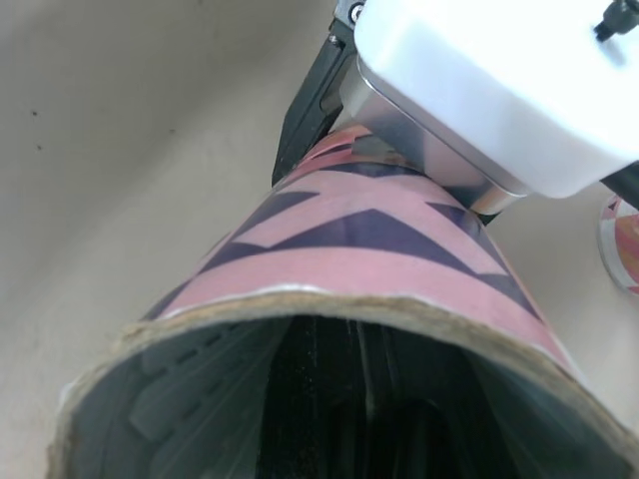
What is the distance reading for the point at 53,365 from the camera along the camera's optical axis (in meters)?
0.15

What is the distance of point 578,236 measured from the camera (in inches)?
8.41

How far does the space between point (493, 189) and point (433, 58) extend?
2.7cm

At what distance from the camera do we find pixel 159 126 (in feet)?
0.57

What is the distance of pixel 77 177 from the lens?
16.3 cm

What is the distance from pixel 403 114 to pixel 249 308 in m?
0.05

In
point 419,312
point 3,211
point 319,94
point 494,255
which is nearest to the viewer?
point 419,312

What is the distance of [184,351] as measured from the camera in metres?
0.06

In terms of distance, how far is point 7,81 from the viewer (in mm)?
162

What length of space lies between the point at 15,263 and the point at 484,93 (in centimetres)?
17.9

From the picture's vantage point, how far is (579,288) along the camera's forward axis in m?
0.21

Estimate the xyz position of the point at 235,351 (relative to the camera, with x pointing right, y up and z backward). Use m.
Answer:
(-0.015, -0.020, -0.068)

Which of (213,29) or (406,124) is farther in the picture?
(213,29)

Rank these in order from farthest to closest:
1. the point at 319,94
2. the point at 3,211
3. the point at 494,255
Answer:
the point at 3,211, the point at 319,94, the point at 494,255

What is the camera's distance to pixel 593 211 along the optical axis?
0.22 metres

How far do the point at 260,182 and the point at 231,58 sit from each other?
6.2 centimetres

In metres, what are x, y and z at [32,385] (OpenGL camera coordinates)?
(-0.114, -0.057, -0.152)

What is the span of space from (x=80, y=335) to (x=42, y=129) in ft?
0.29

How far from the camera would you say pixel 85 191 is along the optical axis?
163 millimetres

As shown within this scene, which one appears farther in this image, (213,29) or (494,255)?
(213,29)

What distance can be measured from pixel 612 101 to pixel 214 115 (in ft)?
0.51

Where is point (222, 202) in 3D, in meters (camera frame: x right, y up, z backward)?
(-0.044, 0.017, -0.175)
